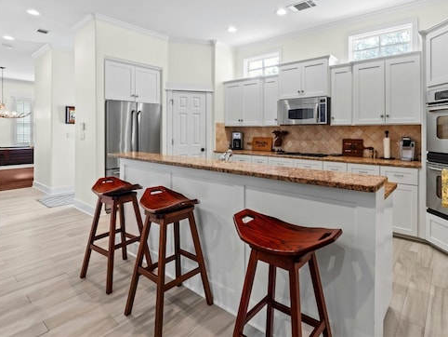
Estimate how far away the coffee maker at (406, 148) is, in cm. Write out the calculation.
Edge pixels: (407, 136), (407, 161)
Actual size ≈ 32.0 cm
Size in the image = 161 − 136 = 25 px
Focal length ≈ 280 px
Distance = focal length × actual size ÷ size in the image = 280 × 32.0 ÷ 25 = 358.4 cm
